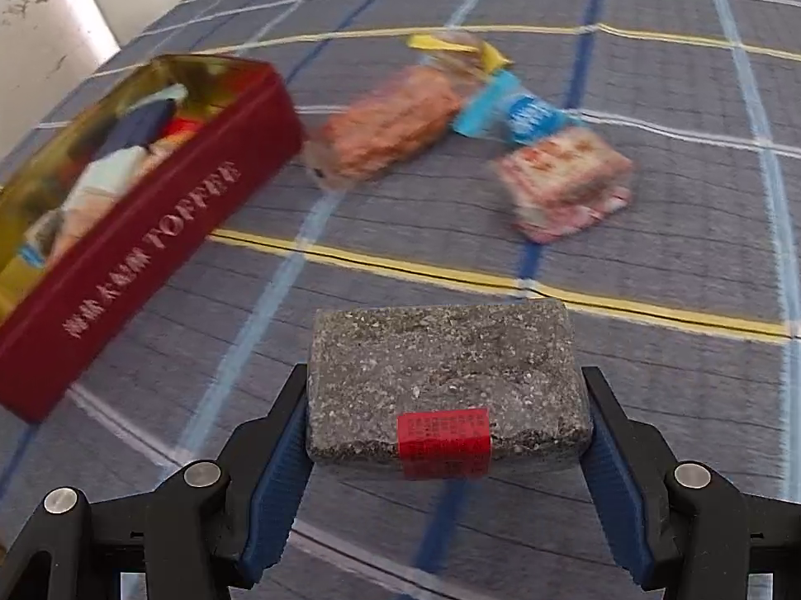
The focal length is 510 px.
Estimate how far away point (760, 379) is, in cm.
14.0
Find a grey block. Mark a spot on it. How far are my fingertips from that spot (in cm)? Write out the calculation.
Where the fingertips would meet: pixel (449, 382), depth: about 12.9 cm
Grey block: pixel (447, 385), depth: about 9.7 cm
Ahead = object depth - fingertip depth = 9.7 - 12.9 = -3.2 cm
Right of the fingertips: about -0.1 cm
Down from the fingertips: about -0.8 cm
Total distance = sqrt(ahead^2 + right^2 + down^2) = sqrt((-3.2)^2 + (-0.1)^2 + (-0.8)^2) = 3.3 cm
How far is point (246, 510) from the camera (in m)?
0.067
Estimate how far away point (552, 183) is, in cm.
18.7
